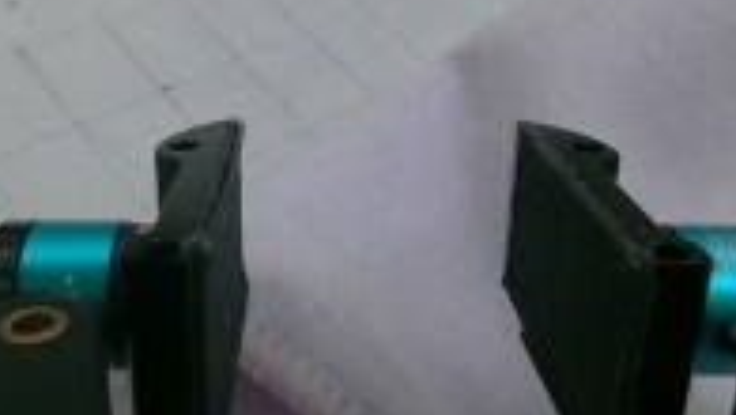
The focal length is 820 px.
* **direct distance the spot at 130,356–the spot at 651,32 (inches):** 5.7
* **the spot at 719,164/the spot at 39,318 farther from lens:** spot at 719,164
* **farther one between the spot at 66,133 and the spot at 658,103:** spot at 658,103
